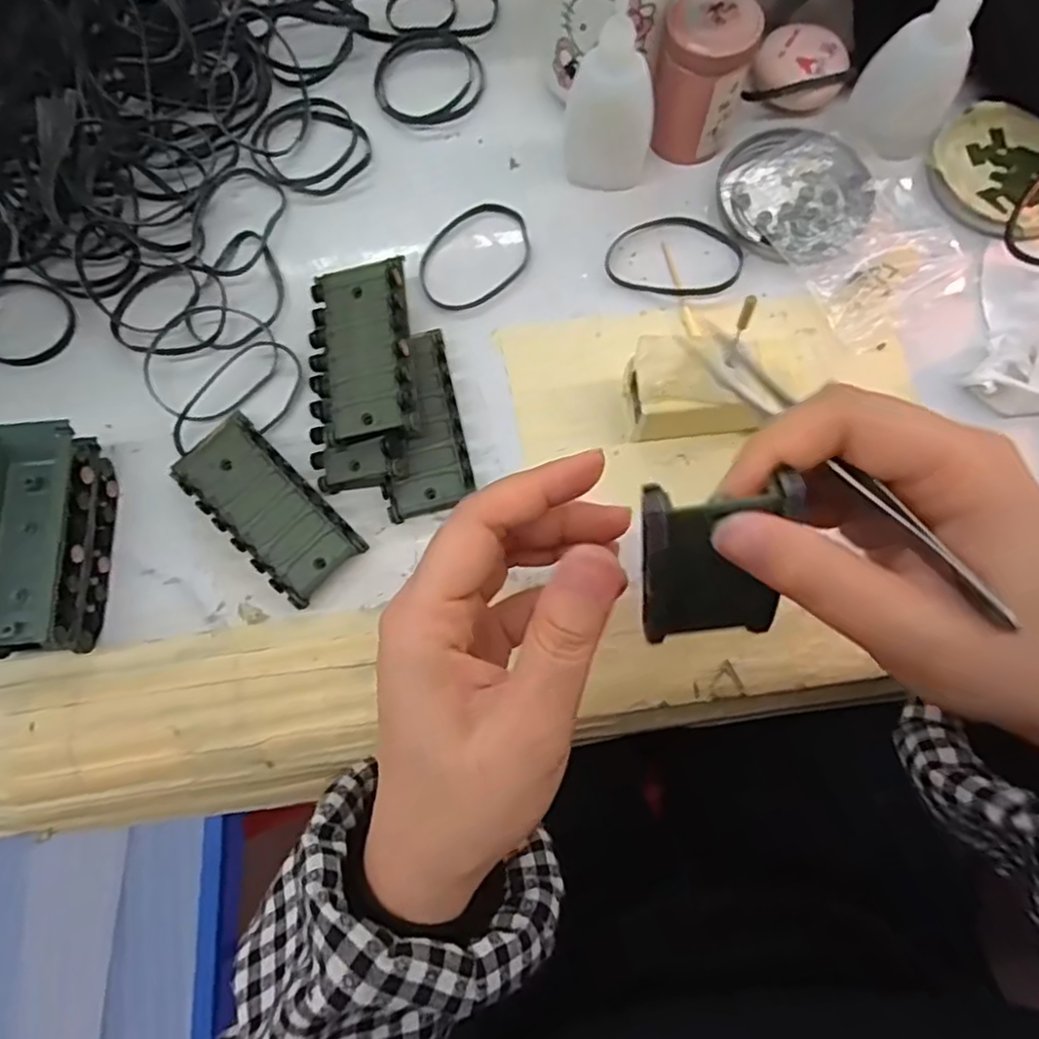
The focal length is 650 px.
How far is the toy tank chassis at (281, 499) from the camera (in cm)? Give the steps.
Edge pixels: (201, 440), (330, 576)
True span ≈ 8.8 cm
Span in the image = √((330 − 201)² + (576 − 440)²) = 187 px
Distance = focal length × true span / span in the image = 650 × 8.8 / 187 = 30.6 cm
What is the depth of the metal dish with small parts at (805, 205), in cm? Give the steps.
Edge pixels: (716, 196), (875, 196)
True span ≈ 8.5 cm
Span in the image = 875 − 716 = 159 px
Distance = focal length × true span / span in the image = 650 × 8.5 / 159 = 34.7 cm
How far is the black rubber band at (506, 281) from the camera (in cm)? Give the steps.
Edge pixels: (420, 258), (530, 258)
True span ≈ 5.8 cm
Span in the image = 530 − 420 = 110 px
Distance = focal length × true span / span in the image = 650 × 5.8 / 110 = 34.3 cm
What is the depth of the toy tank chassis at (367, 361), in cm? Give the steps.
Edge pixels: (357, 267), (365, 438)
True span ≈ 8.1 cm
Span in the image = √((365 − 357)² + (438 − 267)²) = 171 px
Distance = focal length × true span / span in the image = 650 × 8.1 / 171 = 30.8 cm
